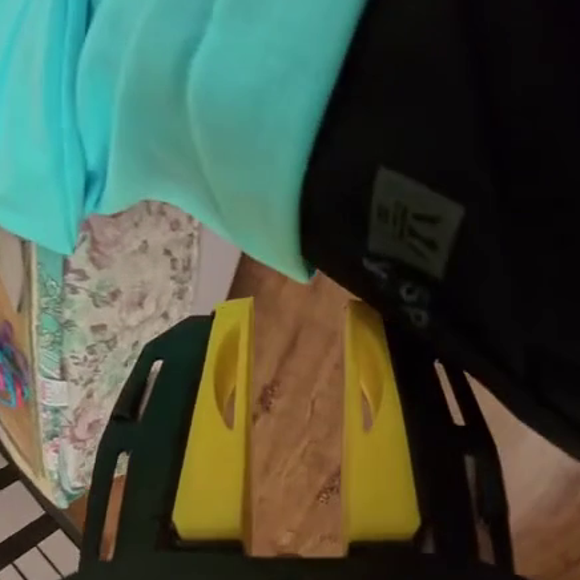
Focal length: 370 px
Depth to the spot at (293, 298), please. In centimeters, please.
112.0 cm.
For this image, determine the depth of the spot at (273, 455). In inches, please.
52.8 in.
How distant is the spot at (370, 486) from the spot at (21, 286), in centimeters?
57.1 cm.
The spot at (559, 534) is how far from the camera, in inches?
33.6 in.
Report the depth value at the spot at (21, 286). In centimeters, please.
46.5 cm.
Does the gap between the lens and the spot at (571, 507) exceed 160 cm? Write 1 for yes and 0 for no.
0
